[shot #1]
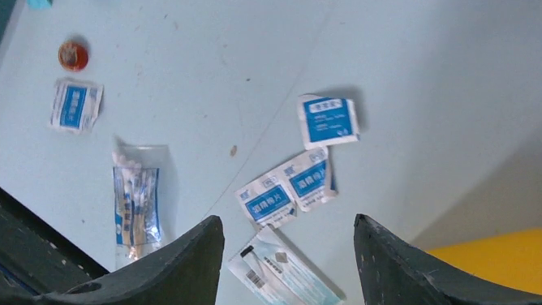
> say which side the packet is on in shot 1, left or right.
left
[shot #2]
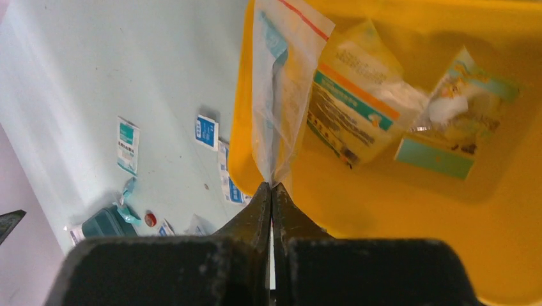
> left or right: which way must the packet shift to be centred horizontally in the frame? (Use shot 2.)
left
